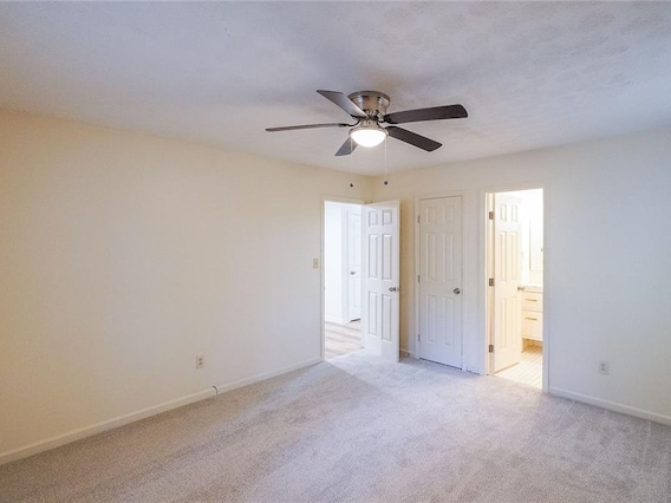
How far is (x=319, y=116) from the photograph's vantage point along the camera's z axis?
264 cm

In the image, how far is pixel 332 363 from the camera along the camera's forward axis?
14.7 ft

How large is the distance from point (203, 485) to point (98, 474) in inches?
29.1

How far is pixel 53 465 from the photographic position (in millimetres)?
2476

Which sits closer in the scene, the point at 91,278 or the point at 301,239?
the point at 91,278

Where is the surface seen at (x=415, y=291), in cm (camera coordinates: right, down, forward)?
(104, 51, 471)

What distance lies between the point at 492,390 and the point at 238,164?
3.45 m

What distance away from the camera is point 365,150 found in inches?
145

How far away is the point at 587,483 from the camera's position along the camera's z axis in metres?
2.21

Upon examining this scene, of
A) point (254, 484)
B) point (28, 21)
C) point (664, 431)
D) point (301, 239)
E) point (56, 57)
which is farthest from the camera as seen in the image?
point (301, 239)

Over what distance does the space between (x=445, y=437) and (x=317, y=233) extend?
2607 mm

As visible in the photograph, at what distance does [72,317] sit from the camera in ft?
9.16

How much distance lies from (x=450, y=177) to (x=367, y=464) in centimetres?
316

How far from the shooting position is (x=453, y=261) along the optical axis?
4286mm

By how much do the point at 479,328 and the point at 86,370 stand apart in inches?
148

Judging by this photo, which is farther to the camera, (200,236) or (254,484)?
(200,236)

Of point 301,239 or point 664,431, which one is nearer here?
point 664,431

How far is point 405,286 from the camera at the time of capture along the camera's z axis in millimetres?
4824

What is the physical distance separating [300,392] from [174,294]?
1535 millimetres

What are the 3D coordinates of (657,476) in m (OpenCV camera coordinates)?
(2.04, 1.42, 2.27)

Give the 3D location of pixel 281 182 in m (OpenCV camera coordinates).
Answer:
(-0.60, -0.78, 4.10)

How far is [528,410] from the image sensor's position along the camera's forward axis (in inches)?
126

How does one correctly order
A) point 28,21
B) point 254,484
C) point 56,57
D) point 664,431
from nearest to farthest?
point 28,21
point 56,57
point 254,484
point 664,431
